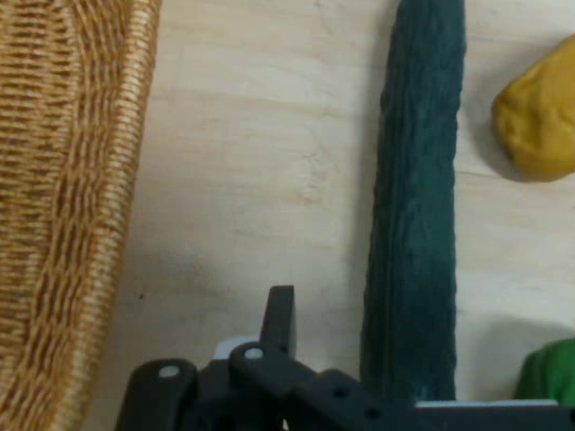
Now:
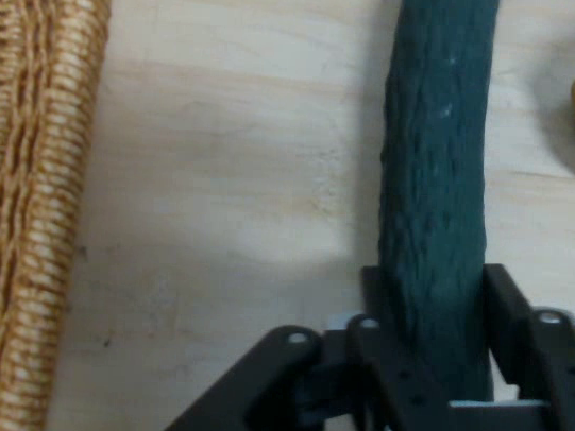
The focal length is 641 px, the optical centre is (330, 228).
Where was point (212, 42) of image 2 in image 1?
[222, 74]
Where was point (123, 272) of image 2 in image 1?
[155, 244]
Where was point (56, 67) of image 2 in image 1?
[126, 85]
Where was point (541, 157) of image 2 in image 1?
[472, 160]
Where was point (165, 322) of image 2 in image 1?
[187, 281]
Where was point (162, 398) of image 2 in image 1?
[184, 338]
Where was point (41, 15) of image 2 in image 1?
[96, 53]
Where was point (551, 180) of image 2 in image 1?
[479, 178]
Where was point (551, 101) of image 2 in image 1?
[479, 119]
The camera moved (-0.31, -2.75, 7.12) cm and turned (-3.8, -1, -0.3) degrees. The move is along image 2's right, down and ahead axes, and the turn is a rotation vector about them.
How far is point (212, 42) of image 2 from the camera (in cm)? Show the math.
Match in image 1: (222, 74)
Lens distortion: small
With the camera's turn undone = (222, 74) rotated by (3.8, 1, 0.3) degrees = (233, 28)
Parallax in x = 233 - 212 = 21 px
Pixels from centre = 233 - 330 = -97 px
Depth = (focal length * move right - pixels from centre * move ahead) / parallax = (641 * (-0.31) - (-97) * 7.12) / 21 = (-198.71 - (-690.64)) / 21 = 491.93 / 21 = 23.4 cm
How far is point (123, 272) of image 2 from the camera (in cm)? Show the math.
Match in image 1: (155, 244)
Lens distortion: small
With the camera's turn undone = (155, 244) rotated by (3.8, 1, 0.3) degrees = (167, 201)
Parallax in y = 201 - 272 = -71 px
Pixels from centre = 201 - 228 = -27 px
Depth = (focal length * move down - pixels from centre * move ahead) / parallax = (641 * (-2.75) - (-27) * 7.12) / (-71) = (-1762.75 - (-192.24)) / (-71) = -1570.51 / (-71) = 22.1 cm
